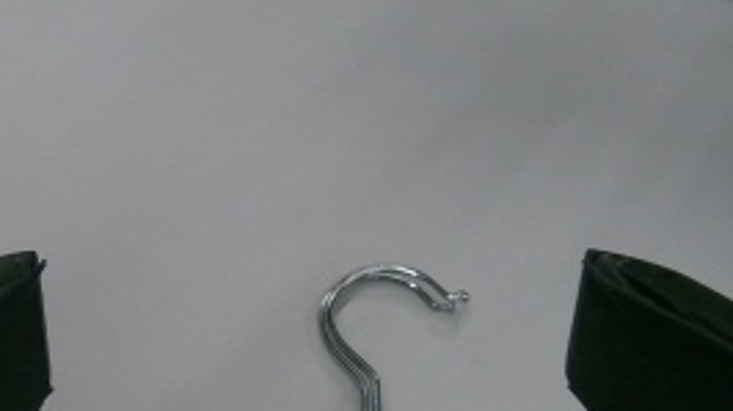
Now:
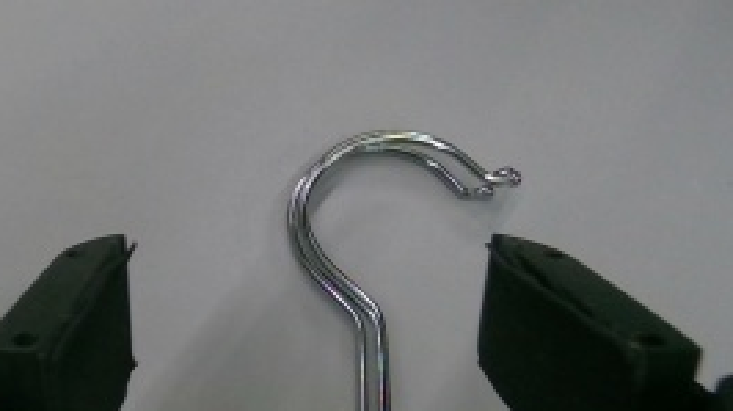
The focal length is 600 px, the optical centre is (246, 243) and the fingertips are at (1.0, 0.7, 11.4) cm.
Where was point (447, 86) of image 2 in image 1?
[424, 236]
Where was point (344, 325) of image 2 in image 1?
[354, 387]
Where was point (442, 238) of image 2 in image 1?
[421, 336]
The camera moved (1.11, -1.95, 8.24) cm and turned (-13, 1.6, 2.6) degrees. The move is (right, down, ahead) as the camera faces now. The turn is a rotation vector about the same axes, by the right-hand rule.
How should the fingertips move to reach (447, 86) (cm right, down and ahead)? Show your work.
Same point in image 1: (424, 236)
Lens distortion: small
Without the rotation = (424, 236) rotated by (13, -1.6, -2.6) degrees = (407, 90)
Shift in x = 407 − 447 = -40 px
Pixels from centre = 407 − 246 = 161 px
Depth = (focal length × move right − pixels from centre × move ahead) / shift = (600 × 1.11 − 161 × 8.24) / (-40) = (666 − 1326.64) / (-40) = -660.64 / (-40) = 16.5 cm
Right of the camera = (x − centre x) × depth / focal length = (447 − 246) × 16.5 / 600 = 5.5 cm
Down from the camera = (y − centre y) × depth / focal length = (86 − 243) × 16.5 / 600 = -4.3 cm
From the fingertips = (right, down, depth) − fingertips = (5.5, -4.3, 16.5) − (1.0, 0.7, 11.4) = (4.5, -5.0, 5.1) cm
Between the fingers? no
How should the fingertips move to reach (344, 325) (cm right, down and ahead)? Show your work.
Same point in image 1: (354, 387)
Lens distortion: small
Without the rotation = (354, 387) rotated by (13, -1.6, -2.6) degrees = (337, 243)
Shift in y = 243 − 325 = -82 px
Pixels from centre = 243 − 243 = 0 px
Depth = (focal length × move down − pixels from centre × move ahead) / shift = (600 × (-1.95) − 0 × 8.24) / (-82) = (-1170 − 0) / (-82) = -1170 / (-82) = 14.3 cm
Right of the camera = (x − centre x) × depth / focal length = (344 − 246) × 14.3 / 600 = 2.3 cm
Down from the camera = (y − centre y) × depth / focal length = (325 − 243) × 14.3 / 600 = 2.0 cm
From the fingertips = (right, down, depth) − fingertips = (2.3, 2.0, 14.3) − (1.0, 0.7, 11.4) = (1.3, 1.3, 2.9) cm
Between the fingers? no
